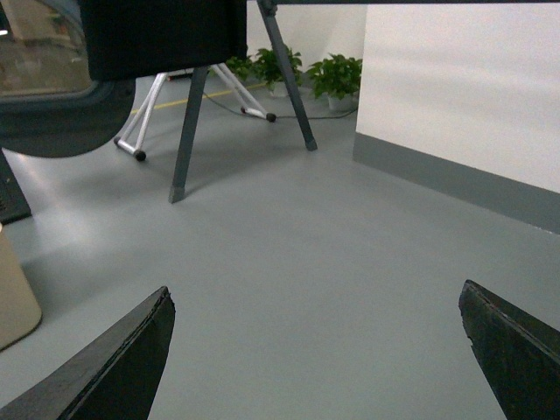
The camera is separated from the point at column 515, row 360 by 7.8 cm.
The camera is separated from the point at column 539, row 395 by 7.3 cm.
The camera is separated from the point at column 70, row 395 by 6.1 cm.
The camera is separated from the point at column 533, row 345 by 7.3 cm.
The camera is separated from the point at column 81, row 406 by 6.1 cm.
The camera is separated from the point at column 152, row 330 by 8.5 cm.
